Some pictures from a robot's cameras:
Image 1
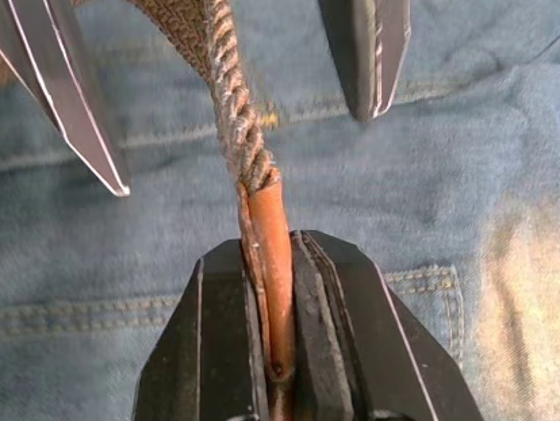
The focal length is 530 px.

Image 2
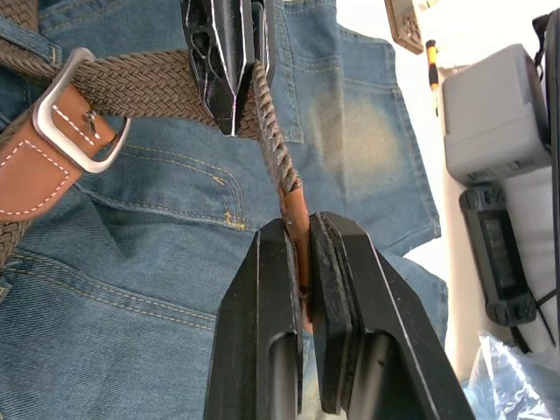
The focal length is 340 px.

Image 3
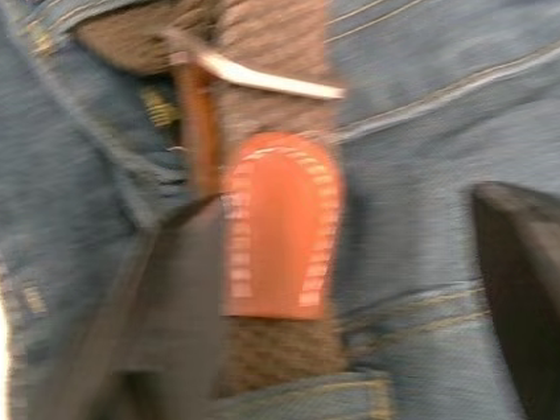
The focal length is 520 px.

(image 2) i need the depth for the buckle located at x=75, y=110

around 13.9 cm

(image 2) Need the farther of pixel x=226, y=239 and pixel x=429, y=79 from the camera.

pixel x=429, y=79

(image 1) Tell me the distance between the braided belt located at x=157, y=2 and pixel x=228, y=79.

around 4.4 cm

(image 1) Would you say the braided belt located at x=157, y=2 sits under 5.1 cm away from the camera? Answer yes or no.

no

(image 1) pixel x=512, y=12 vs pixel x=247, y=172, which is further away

pixel x=512, y=12

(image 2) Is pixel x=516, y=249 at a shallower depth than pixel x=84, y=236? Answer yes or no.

no

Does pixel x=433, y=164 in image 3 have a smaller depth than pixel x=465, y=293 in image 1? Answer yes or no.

yes

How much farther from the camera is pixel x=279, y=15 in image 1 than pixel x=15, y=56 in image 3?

10.2 cm

